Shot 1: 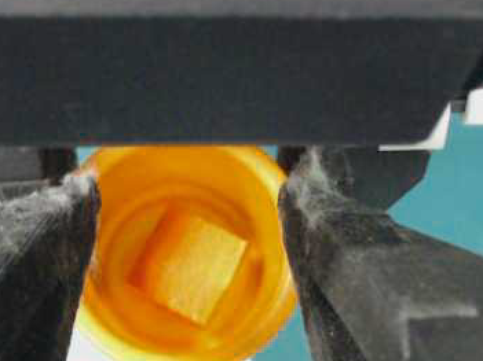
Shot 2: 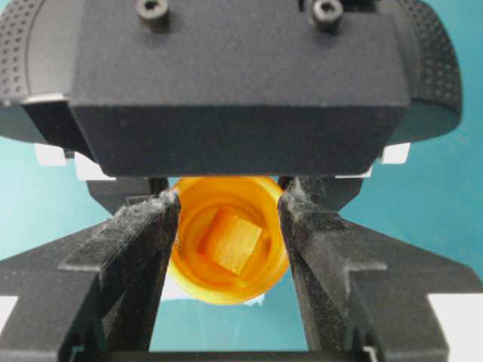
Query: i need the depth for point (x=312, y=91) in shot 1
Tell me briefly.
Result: Roughly 3.1 inches.
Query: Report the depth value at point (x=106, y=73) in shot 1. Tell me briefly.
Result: About 2.9 inches.
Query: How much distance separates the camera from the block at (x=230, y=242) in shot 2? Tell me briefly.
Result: Its depth is about 8.6 inches.
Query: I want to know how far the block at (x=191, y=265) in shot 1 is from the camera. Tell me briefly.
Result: 8.6 inches.
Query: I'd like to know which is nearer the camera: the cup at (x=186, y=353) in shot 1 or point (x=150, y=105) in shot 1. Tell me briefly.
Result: Closer: point (x=150, y=105) in shot 1
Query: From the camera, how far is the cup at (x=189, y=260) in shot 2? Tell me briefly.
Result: 8.4 inches or so.
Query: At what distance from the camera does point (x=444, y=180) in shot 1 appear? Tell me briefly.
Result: 13.4 inches from the camera.
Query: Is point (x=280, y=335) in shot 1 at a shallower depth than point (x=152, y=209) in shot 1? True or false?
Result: false
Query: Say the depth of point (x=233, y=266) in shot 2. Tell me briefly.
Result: The depth is 8.5 inches.
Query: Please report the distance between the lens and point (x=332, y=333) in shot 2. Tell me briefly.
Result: The depth is 4.2 inches.
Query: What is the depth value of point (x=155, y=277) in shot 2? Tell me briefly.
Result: Roughly 5.3 inches from the viewpoint.
